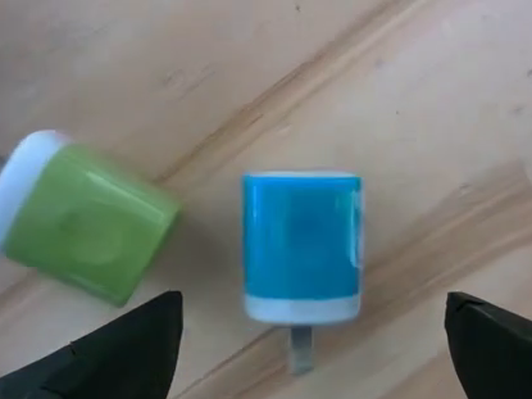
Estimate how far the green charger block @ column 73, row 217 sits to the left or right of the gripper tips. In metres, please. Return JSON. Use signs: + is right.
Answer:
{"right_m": -0.052}
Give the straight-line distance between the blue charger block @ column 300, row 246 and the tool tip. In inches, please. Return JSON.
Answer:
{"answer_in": 0.9}
